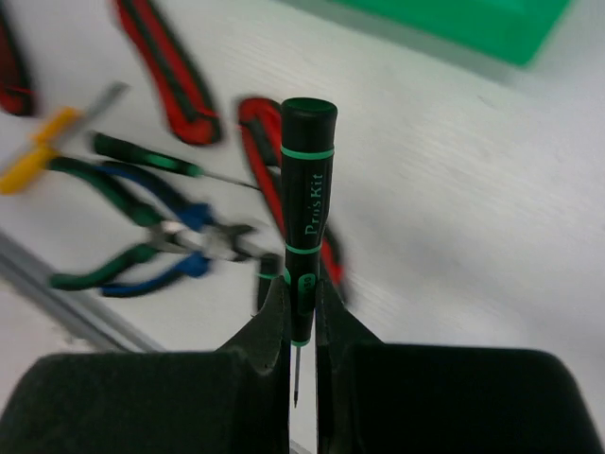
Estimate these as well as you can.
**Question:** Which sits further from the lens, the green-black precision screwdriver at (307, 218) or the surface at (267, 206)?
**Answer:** The surface at (267, 206)

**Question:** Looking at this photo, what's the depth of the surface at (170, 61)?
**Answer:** 257 millimeters

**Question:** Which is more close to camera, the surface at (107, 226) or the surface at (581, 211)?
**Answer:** The surface at (581, 211)

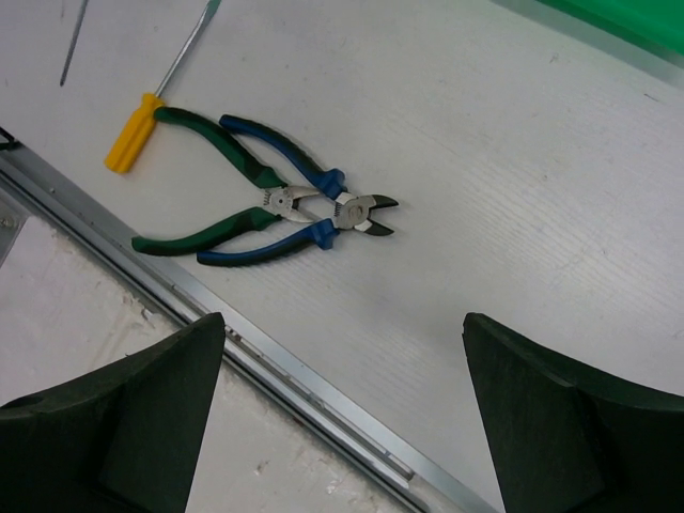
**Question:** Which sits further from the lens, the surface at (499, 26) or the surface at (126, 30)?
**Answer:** The surface at (126, 30)

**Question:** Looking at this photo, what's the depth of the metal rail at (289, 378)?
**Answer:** 309 millimeters

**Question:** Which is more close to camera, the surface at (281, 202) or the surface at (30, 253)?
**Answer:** The surface at (281, 202)

